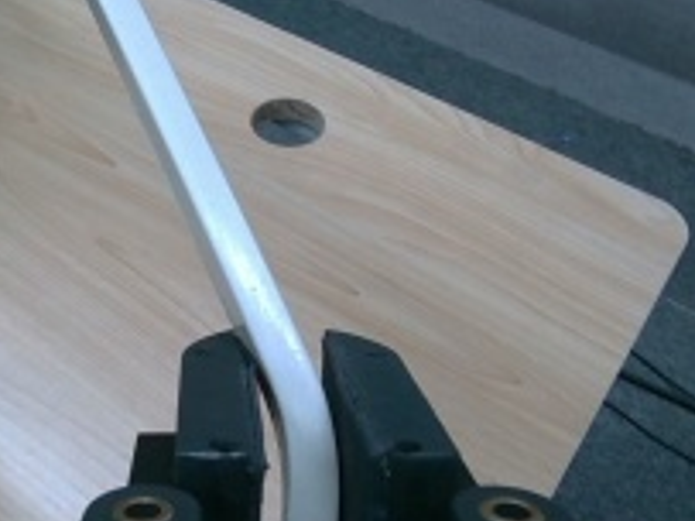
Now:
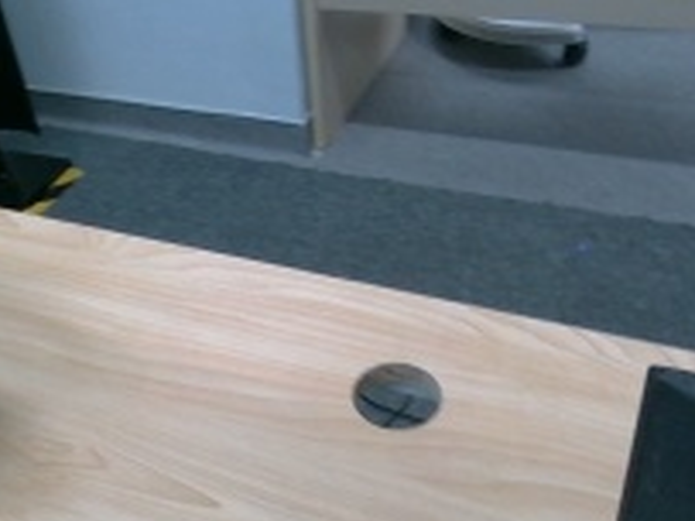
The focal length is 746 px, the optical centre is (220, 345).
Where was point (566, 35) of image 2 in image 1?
out of view
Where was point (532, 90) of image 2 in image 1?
out of view
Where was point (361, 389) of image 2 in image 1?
[261, 111]
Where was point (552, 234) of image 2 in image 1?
[544, 119]
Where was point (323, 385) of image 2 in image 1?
[230, 102]
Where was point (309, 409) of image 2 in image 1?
[213, 116]
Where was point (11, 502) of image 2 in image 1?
out of view
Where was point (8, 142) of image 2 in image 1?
out of view
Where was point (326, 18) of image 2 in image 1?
out of view
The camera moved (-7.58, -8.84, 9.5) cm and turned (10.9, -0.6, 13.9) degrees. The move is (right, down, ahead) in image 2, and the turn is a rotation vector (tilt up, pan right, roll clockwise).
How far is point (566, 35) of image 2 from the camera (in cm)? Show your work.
In image 1: out of view, so can't triangulate
Depth by eye ≈ 175.2 cm
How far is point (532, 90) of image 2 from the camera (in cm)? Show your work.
In image 1: out of view, so can't triangulate
Depth by eye ≈ 174.3 cm
